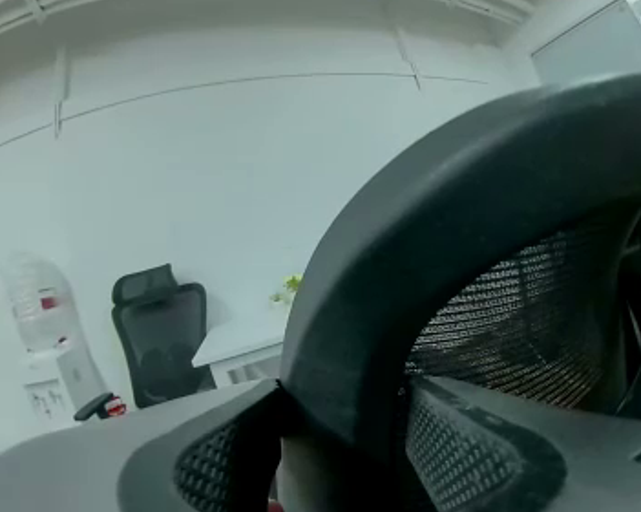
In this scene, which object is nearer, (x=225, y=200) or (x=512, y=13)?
(x=225, y=200)

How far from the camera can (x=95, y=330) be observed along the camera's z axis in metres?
1.39

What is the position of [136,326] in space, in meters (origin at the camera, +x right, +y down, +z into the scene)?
(-1.005, 0.385, 1.360)

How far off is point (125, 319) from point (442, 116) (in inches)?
106.20

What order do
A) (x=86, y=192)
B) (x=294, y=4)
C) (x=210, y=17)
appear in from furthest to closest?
(x=294, y=4)
(x=210, y=17)
(x=86, y=192)

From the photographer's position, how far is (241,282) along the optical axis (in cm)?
159.0

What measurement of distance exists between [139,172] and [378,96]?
5.745 feet

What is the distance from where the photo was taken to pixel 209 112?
160.1 centimetres

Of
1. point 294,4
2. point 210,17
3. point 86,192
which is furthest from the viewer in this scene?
point 294,4

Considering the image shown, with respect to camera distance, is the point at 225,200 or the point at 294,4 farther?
the point at 294,4

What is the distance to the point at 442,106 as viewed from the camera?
2064 millimetres

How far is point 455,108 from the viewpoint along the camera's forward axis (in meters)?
2.10

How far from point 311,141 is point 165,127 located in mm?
940

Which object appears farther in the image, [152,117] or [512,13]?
[512,13]

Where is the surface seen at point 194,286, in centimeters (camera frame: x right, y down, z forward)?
(-67.5, 16.3, 142.9)

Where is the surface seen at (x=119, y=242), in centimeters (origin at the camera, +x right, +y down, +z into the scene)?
(-117.2, -7.1, 144.4)

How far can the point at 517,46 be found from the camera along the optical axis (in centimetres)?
218.0

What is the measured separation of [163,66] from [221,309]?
166.6 cm

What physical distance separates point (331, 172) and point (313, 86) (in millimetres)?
669

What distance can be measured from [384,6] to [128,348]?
3.38 m

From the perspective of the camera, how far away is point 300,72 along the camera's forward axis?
177.0 centimetres

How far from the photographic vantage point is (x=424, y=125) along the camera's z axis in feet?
6.55

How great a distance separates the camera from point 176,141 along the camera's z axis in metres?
1.54
